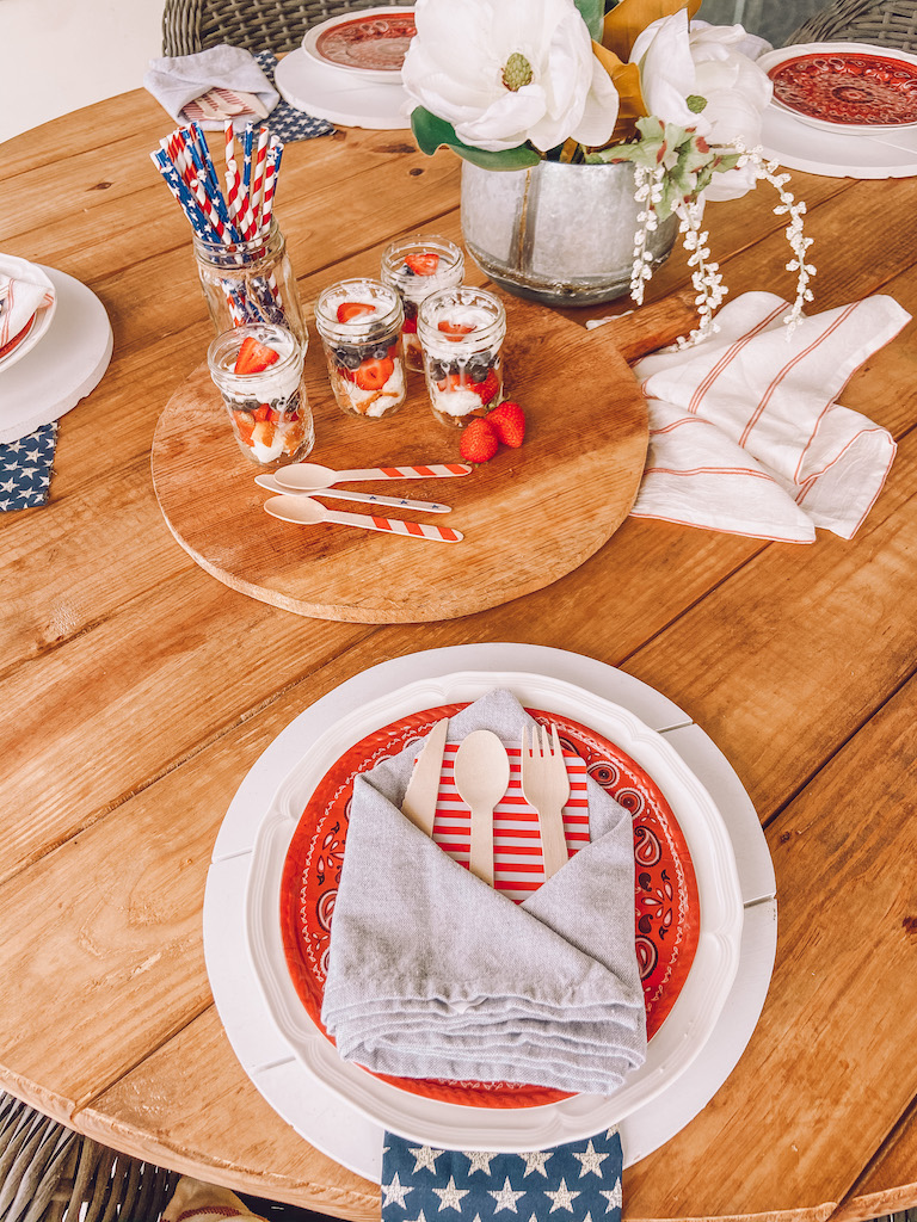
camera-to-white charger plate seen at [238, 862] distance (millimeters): 681
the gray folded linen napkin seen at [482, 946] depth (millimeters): 603
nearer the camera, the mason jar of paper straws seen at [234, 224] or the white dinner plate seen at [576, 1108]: white dinner plate
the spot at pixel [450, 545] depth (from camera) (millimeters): 842
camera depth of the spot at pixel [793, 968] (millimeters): 643
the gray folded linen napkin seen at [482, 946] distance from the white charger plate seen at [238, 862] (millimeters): 168
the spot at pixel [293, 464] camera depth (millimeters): 892
